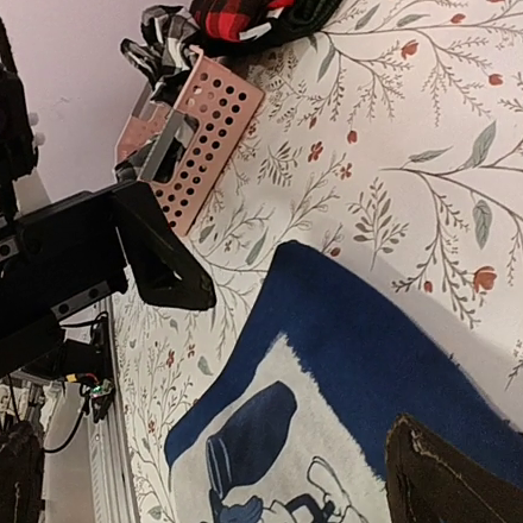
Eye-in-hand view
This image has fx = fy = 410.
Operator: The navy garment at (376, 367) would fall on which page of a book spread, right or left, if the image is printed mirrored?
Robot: left
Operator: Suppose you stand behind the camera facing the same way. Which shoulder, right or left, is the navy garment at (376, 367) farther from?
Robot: left
